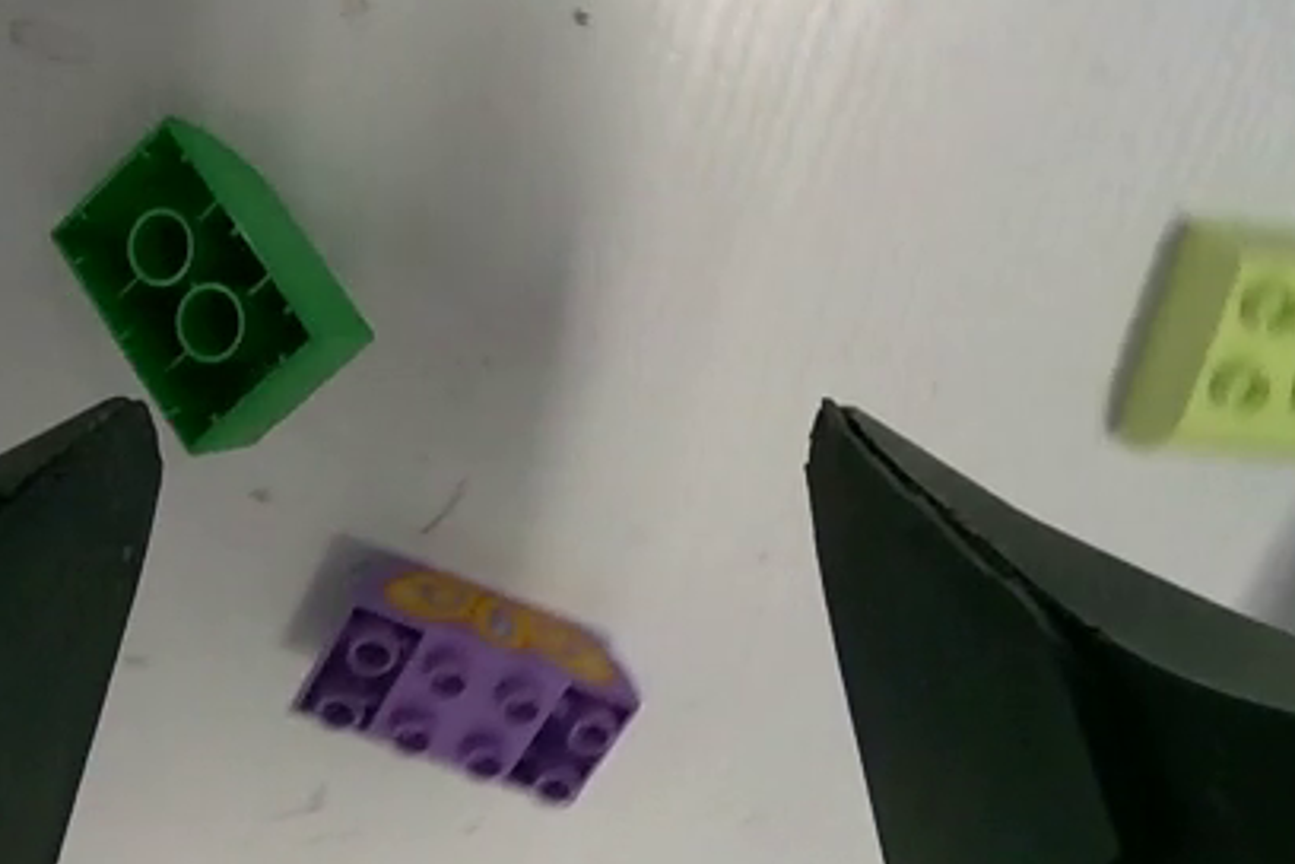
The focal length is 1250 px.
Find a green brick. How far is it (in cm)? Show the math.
Location: (230, 316)
Edge pixels: (118, 165), (293, 407)
Span in pixels = sqrt((293 - 118)**2 + (407 - 165)**2) = 299 px
True span ~ 5.0 cm
Distance = focal length * true span / span in pixels = 1250 * 5.0 / 299 = 20.9 cm
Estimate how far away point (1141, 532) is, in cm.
26.1
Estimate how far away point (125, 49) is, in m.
0.209
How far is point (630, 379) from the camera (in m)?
0.240
